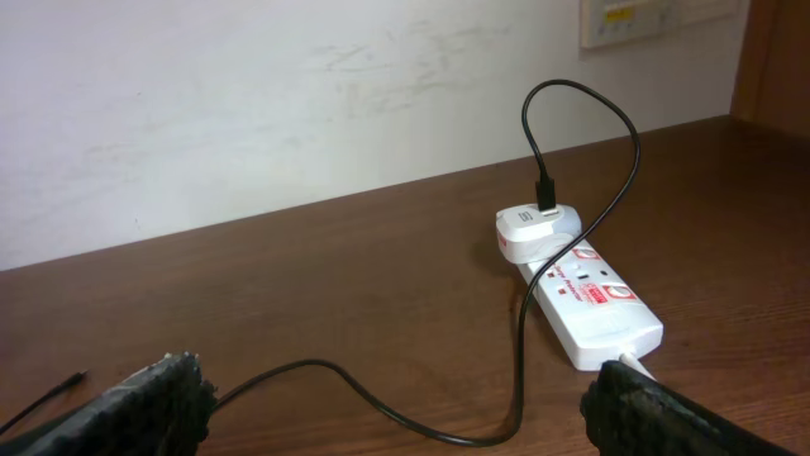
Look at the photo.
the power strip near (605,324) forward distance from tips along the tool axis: 15.9 centimetres
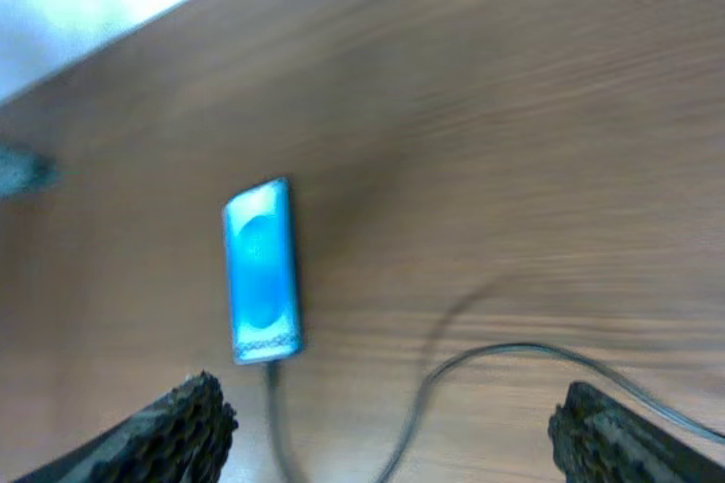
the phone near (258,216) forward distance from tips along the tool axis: 30.5 centimetres
